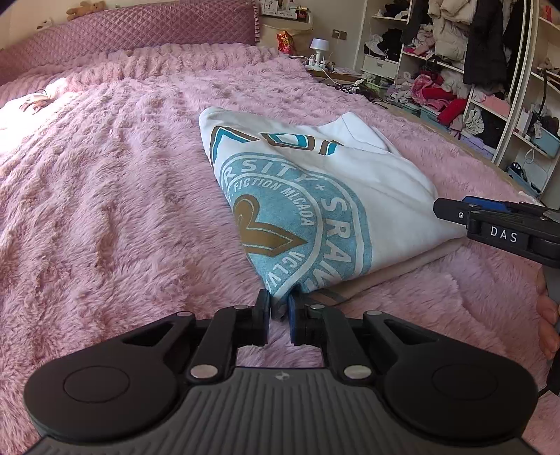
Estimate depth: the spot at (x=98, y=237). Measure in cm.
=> 19.9 centimetres.
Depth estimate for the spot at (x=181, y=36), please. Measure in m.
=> 1.353 metres.
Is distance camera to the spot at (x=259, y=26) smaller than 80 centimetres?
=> No.
